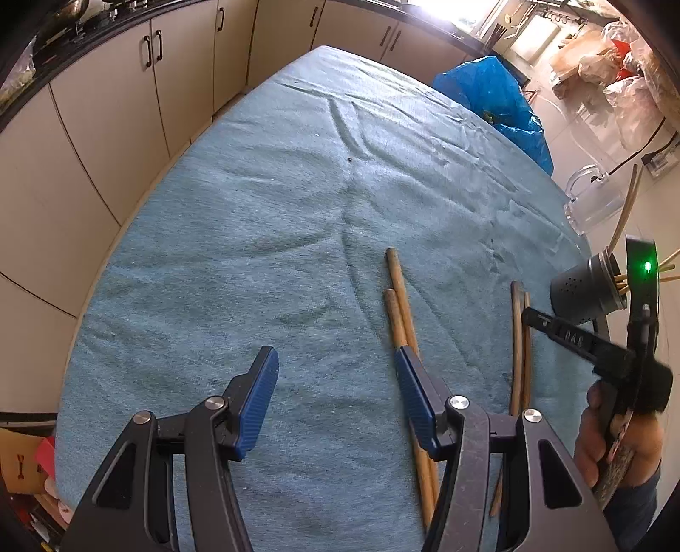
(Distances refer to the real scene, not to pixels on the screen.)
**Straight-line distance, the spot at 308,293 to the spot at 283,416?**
About 7.7 centimeters

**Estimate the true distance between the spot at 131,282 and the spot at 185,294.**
About 4.2 centimeters

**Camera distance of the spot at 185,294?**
About 14.0 centimeters

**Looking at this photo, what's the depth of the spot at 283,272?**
About 16.5 centimeters

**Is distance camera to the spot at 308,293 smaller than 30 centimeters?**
Yes

